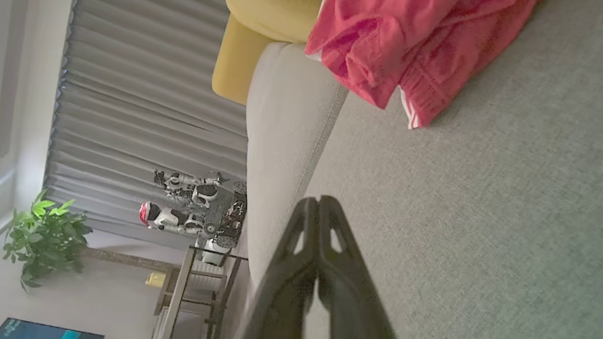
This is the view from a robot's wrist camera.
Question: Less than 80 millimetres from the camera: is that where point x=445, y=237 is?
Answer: no

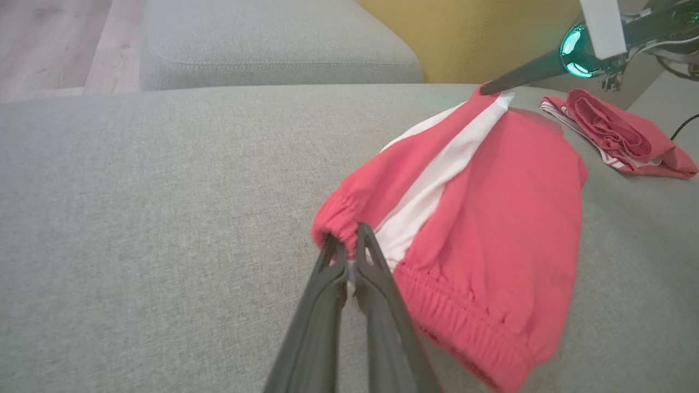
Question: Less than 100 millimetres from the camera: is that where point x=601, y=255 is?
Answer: no

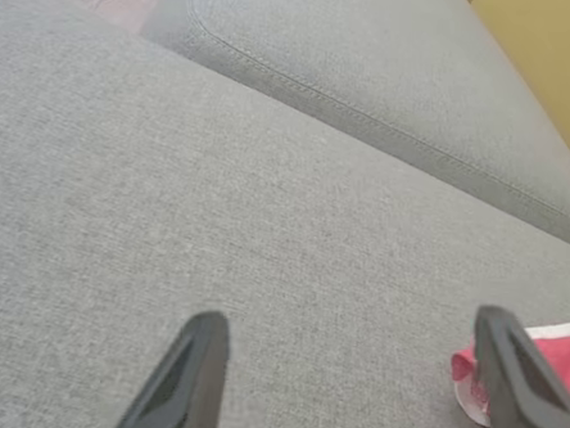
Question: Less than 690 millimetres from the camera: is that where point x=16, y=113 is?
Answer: yes

